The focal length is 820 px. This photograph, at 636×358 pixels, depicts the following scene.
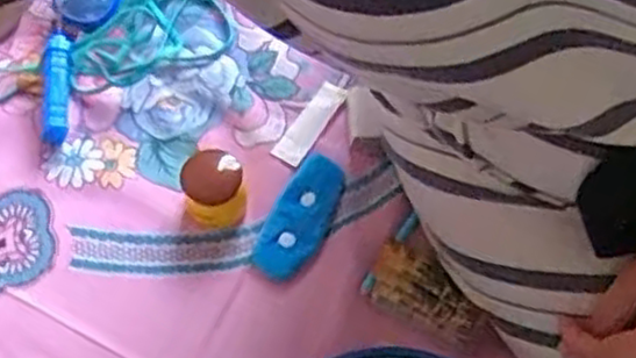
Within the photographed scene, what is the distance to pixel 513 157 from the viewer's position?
48.5 centimetres

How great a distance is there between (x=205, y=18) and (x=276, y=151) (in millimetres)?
151

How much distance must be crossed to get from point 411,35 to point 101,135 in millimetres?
405

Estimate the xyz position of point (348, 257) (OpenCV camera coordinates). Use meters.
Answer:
(0.022, 0.058, 0.610)

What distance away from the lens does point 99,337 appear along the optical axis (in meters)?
0.593

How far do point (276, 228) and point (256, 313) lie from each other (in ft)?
0.220

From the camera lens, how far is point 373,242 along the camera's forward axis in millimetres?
617

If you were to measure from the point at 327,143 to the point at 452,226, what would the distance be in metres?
0.131

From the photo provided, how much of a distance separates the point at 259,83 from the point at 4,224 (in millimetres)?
234

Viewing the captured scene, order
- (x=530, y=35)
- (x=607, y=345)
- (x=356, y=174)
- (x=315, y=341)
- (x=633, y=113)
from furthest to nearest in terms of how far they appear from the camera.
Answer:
(x=356, y=174), (x=315, y=341), (x=607, y=345), (x=633, y=113), (x=530, y=35)

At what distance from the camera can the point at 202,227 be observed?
2.064 ft

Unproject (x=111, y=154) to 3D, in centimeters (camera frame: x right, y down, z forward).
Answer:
(-16.6, -2.0, 66.0)

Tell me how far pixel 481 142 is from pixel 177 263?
25.2 centimetres

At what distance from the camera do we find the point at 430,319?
1.895 feet

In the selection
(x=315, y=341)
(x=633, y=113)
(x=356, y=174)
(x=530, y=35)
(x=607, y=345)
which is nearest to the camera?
(x=530, y=35)

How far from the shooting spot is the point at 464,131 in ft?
1.618

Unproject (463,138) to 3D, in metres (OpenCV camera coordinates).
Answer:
(0.087, -0.024, 0.497)

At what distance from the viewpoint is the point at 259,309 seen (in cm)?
59.3

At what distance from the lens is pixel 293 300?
59.1 centimetres

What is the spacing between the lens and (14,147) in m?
0.663

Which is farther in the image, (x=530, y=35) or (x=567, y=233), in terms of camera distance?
(x=567, y=233)

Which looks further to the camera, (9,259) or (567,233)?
(9,259)

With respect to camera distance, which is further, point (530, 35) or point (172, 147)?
point (172, 147)
